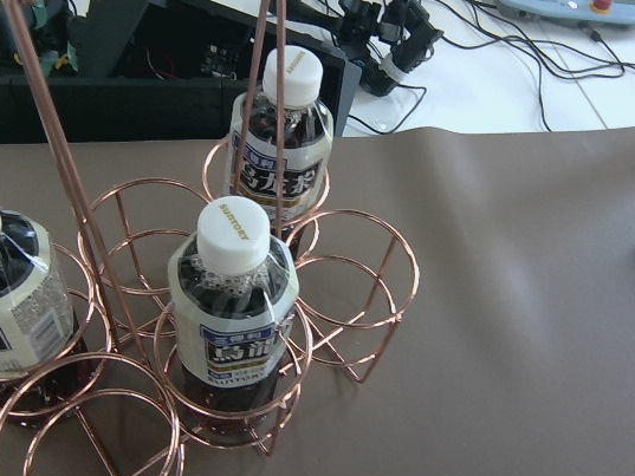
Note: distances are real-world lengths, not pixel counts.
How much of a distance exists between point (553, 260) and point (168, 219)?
0.356 m

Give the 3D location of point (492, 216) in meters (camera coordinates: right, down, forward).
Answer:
(0.170, -0.021, 0.536)

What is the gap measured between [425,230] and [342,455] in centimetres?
22.0

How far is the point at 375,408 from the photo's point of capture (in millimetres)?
410

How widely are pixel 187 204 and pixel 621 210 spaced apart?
43.6cm

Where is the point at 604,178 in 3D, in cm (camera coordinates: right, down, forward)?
(30.8, -6.3, 59.1)

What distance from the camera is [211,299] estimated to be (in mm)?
243

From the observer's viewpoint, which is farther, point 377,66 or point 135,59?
point 377,66

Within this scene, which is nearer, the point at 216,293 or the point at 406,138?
the point at 216,293

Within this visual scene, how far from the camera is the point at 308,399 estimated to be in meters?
0.406

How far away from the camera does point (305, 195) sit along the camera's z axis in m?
0.344

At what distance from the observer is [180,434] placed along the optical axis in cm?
34.3

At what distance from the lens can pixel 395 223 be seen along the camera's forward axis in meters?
0.514

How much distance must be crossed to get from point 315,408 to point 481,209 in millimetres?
260

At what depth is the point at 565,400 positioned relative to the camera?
0.436 metres

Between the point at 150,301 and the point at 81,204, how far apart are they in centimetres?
23.0

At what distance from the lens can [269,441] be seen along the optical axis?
38.5 cm

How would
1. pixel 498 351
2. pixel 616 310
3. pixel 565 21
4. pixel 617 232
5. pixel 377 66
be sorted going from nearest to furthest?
pixel 498 351 → pixel 616 310 → pixel 617 232 → pixel 377 66 → pixel 565 21

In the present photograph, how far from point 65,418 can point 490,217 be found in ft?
1.318

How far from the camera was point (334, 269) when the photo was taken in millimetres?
476

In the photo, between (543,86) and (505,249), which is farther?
(543,86)

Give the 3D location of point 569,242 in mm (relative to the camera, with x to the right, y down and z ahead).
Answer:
(243, 5, 532)

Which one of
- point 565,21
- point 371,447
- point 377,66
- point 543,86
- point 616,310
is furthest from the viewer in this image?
point 565,21
